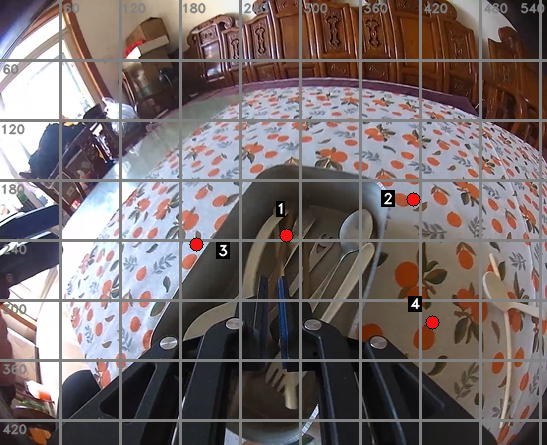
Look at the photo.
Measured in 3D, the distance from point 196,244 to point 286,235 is 11.1 cm.
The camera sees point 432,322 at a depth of 12.4 cm.
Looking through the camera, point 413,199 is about 20.0 cm away.
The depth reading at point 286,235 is 19.9 cm.
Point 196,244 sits 23.9 cm from the camera.
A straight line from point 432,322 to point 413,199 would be 13.7 cm long.
